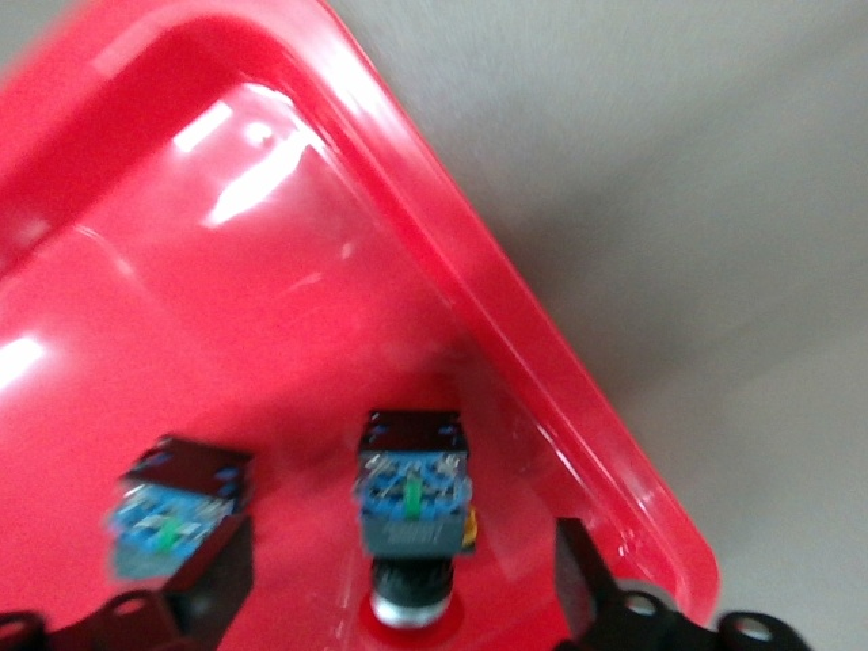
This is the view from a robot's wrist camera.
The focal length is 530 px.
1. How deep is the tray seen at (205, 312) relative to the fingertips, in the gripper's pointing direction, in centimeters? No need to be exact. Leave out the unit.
1
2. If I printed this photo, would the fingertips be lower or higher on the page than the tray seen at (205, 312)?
lower
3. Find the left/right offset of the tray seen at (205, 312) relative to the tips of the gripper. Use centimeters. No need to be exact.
6 left
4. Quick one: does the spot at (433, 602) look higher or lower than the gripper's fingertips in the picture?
lower
